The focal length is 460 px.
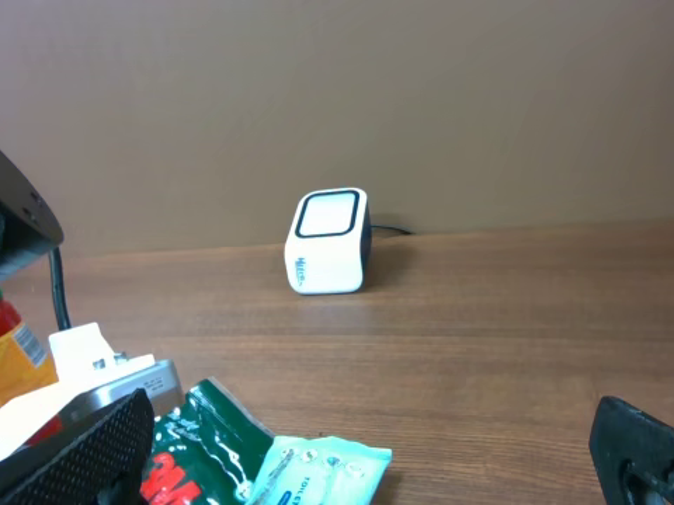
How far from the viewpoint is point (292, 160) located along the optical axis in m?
0.640

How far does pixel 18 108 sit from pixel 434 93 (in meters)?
0.614

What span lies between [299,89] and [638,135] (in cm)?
41.9

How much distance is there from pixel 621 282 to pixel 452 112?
0.276 m

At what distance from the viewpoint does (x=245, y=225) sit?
709 millimetres

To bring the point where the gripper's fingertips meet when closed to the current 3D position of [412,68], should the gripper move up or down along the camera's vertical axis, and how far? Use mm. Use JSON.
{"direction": "up", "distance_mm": 258}

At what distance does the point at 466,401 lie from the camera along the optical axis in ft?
1.128

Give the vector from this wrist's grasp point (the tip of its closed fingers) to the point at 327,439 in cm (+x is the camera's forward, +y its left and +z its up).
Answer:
(21.3, 1.3, -9.1)

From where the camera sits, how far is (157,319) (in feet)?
1.835

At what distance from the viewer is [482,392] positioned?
0.350 metres

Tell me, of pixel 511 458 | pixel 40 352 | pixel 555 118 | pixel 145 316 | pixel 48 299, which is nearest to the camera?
pixel 511 458

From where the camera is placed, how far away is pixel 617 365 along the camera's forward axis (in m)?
0.344

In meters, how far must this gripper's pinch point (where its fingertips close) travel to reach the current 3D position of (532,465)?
0.245

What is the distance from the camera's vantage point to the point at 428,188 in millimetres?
608

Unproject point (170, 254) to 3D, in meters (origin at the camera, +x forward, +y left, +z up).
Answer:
(0.747, 0.262, -0.003)

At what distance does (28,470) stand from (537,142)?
1.918 ft

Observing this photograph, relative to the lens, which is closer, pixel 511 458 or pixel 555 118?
pixel 511 458

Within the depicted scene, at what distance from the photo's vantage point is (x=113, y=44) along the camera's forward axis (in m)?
0.626

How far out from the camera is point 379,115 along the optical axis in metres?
0.580

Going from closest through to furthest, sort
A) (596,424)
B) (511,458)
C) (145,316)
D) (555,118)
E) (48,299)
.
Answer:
(596,424) → (511,458) → (555,118) → (145,316) → (48,299)

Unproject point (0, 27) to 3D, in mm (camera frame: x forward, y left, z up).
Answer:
(656, 458, 309)

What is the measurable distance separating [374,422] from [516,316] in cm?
17.9

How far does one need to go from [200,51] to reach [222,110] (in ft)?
0.251

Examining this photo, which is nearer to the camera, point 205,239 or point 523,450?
point 523,450

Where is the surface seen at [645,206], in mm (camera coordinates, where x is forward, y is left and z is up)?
(545, -391, 58)

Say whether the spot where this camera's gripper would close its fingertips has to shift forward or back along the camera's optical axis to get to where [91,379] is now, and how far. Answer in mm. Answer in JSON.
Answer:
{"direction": "forward", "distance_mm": 109}

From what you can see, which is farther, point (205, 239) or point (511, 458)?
point (205, 239)
